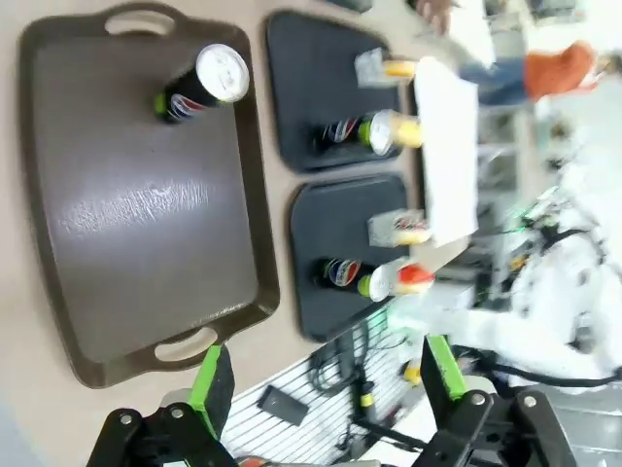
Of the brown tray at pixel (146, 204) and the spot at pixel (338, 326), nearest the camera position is the brown tray at pixel (146, 204).
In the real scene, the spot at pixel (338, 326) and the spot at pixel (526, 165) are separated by 90in, point to point.
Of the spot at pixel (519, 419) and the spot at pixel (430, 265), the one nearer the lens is the spot at pixel (519, 419).
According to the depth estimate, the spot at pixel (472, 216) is 39in from the camera.
